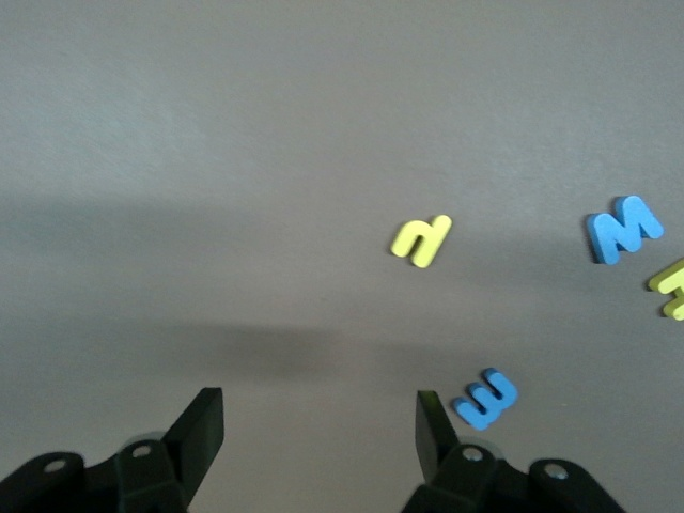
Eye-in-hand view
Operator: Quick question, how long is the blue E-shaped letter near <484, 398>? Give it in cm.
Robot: 3.8 cm
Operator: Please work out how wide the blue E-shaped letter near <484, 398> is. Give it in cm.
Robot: 2.7 cm
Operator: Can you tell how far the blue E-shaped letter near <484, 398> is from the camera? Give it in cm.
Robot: 25.9 cm
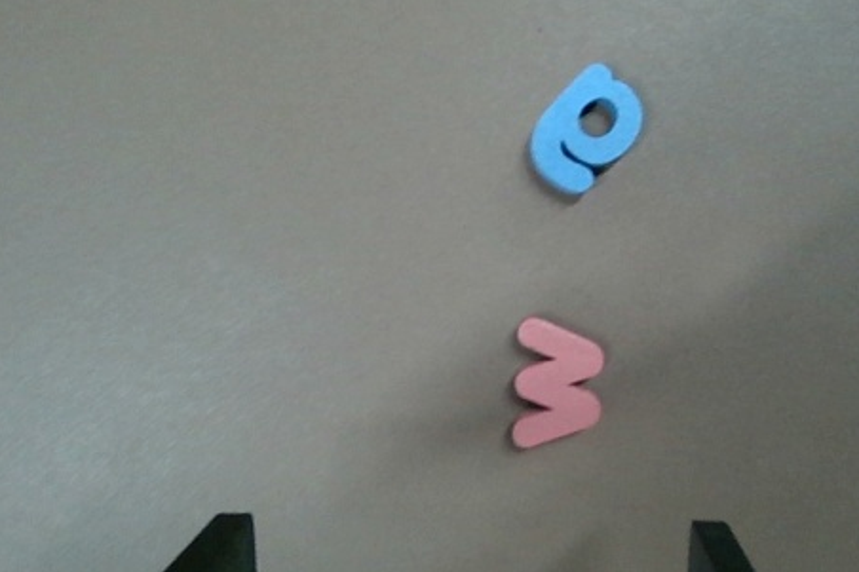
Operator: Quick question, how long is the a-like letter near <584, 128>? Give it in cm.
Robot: 3.5 cm
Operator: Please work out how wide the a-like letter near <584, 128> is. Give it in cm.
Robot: 2.4 cm
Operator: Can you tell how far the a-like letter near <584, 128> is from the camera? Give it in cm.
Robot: 20.8 cm
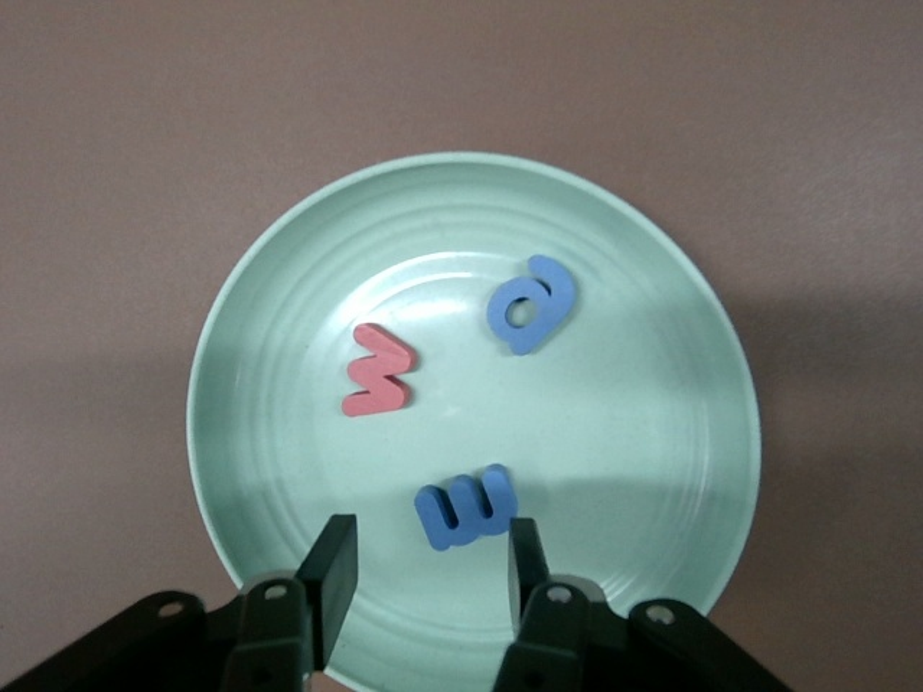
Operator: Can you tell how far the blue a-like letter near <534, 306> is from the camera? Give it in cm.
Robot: 20.1 cm
